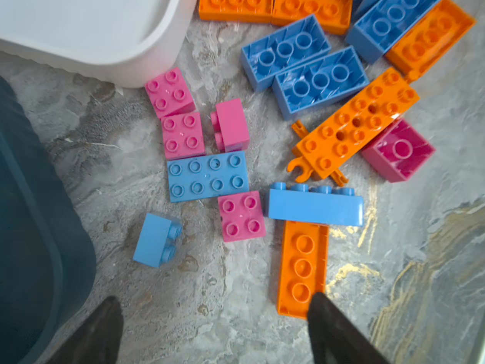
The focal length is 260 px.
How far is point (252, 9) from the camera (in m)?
0.228
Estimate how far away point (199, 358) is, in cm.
19.7
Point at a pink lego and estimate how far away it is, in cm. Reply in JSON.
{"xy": [399, 150], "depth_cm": 19.6}
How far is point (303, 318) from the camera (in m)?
0.183
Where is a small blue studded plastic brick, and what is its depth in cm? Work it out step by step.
Location: (210, 176)
Endpoints: (168, 182), (247, 171)
Span in pixels = √((247 - 168)² + (182 - 171)²) = 80 px
Actual span ≈ 6.4 cm
Depth = focal length × actual span / span in pixels = 260 × 6.4 / 80 = 20.8 cm
